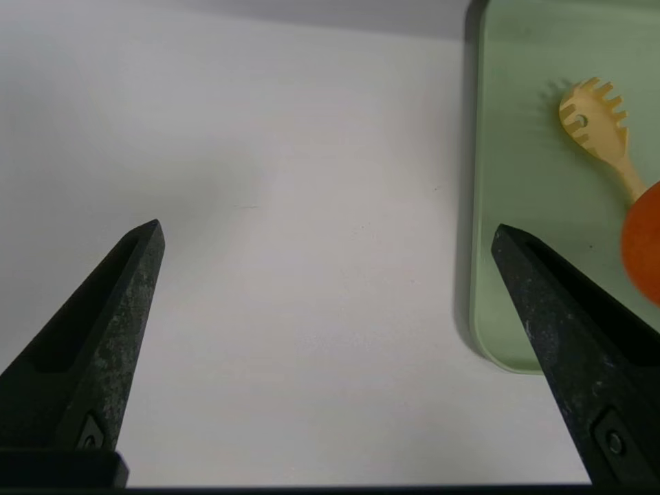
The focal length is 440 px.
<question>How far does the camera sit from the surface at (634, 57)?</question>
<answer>About 33.7 centimeters.</answer>
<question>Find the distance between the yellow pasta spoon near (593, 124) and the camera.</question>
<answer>32.1 centimeters.</answer>
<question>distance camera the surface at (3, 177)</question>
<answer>I'd estimate 26.6 centimeters.</answer>
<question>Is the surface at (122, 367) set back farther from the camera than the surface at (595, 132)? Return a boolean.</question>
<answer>false</answer>
